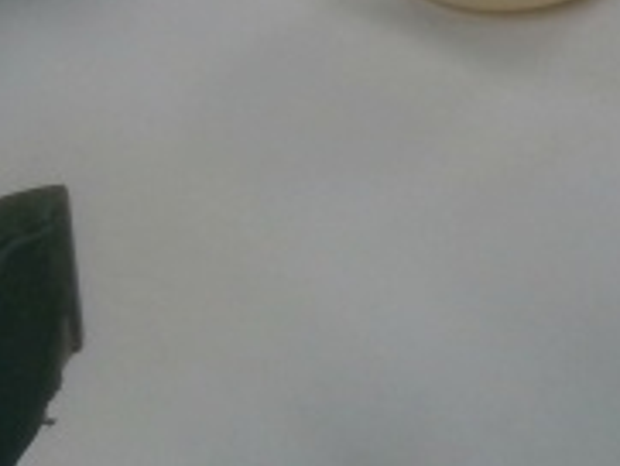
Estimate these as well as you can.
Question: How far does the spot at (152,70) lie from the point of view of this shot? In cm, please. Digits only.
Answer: 30.9

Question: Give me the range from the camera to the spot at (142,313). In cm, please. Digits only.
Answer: 21.7

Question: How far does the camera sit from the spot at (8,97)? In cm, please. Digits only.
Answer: 30.5

